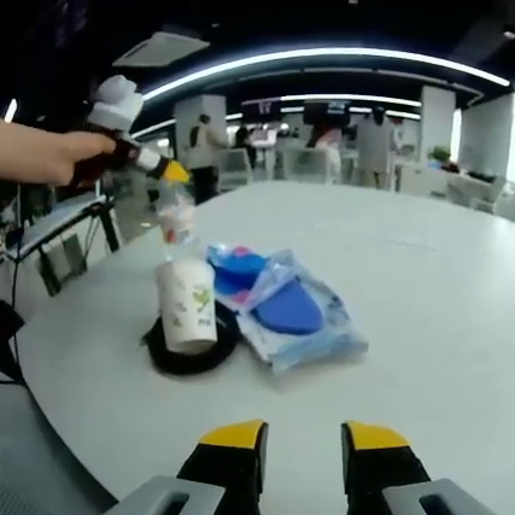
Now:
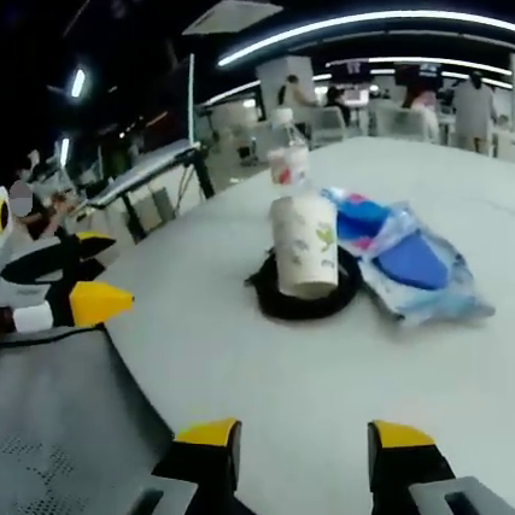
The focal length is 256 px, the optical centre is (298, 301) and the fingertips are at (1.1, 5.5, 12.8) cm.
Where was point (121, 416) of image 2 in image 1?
[52, 469]
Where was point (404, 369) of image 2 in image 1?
[282, 409]
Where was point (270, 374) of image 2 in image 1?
[165, 424]
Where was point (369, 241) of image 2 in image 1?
[246, 295]
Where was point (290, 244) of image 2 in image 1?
[171, 306]
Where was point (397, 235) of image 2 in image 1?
[272, 285]
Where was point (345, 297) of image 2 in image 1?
[225, 350]
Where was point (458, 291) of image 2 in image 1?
[332, 332]
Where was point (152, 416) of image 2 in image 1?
[80, 470]
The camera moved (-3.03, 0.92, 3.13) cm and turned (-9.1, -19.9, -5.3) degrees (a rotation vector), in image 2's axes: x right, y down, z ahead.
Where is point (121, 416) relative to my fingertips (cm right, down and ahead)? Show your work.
Match in image 1: (52, 469)
Lens distortion: too large to triangulate
Depth by eye ~ 18.9 cm
Right of the camera ~ -17.6 cm
Down from the camera ~ 11.4 cm
Offset = (right, down, depth) - fingertips = (-17.6, 11.4, 18.9) - (1.1, 5.5, 12.8) = (-18.7, 5.9, 6.1) cm
If I closed now, would that point be between the fingertips? no
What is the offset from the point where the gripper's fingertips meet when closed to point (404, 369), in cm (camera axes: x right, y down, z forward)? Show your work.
Match in image 1: (282, 409)
Lens distortion: too large to triangulate
Depth by eye ~ 18.1 cm
Right of the camera ~ 8.2 cm
Down from the camera ~ 5.3 cm
Offset = (right, down, depth) - fingertips = (8.2, 5.3, 18.1) - (1.1, 5.5, 12.8) = (7.1, -0.2, 5.3) cm
If I closed now, would that point be between the fingertips? no
